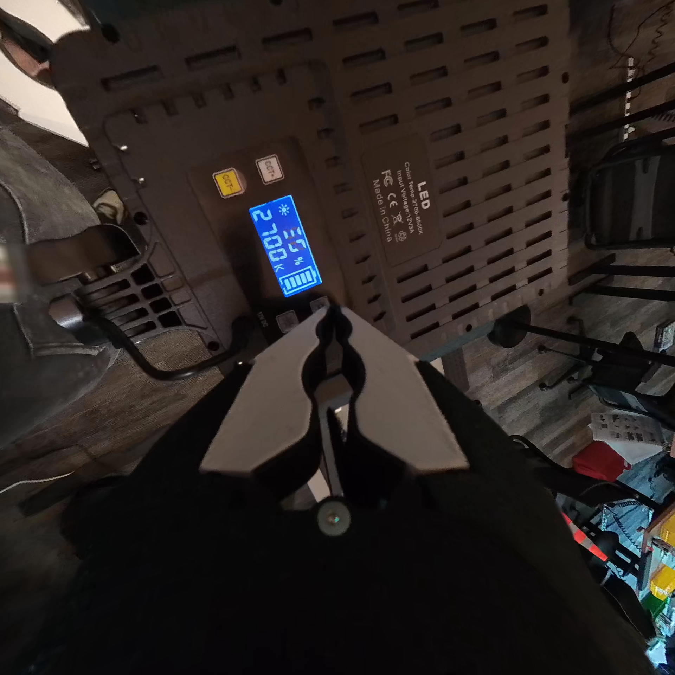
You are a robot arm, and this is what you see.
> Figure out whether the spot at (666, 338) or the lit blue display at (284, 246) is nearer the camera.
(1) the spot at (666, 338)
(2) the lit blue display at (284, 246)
(2) the lit blue display at (284, 246)
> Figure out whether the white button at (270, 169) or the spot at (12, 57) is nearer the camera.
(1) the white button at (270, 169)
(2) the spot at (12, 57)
(1) the white button at (270, 169)
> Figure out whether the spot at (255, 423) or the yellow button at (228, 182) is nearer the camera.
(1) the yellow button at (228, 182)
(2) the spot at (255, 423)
(2) the spot at (255, 423)
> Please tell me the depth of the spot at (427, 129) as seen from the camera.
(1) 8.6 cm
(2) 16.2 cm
(2) 16.2 cm
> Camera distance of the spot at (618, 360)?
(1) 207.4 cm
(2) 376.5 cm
(1) 207.4 cm
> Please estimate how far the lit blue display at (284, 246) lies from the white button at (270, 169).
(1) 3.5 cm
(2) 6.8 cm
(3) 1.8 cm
(1) 3.5 cm
